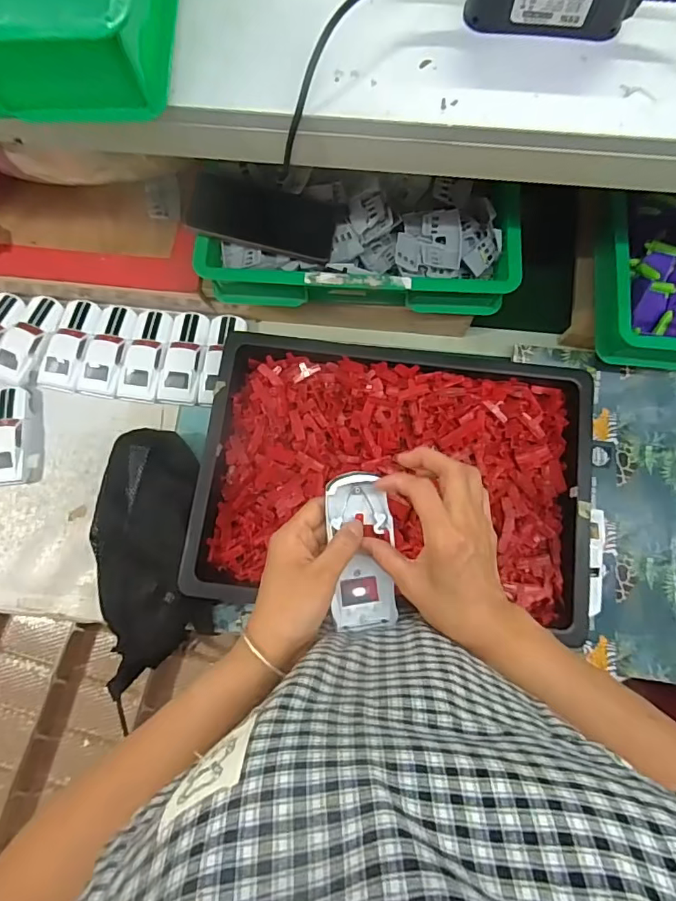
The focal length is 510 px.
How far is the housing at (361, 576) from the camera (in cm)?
43.0
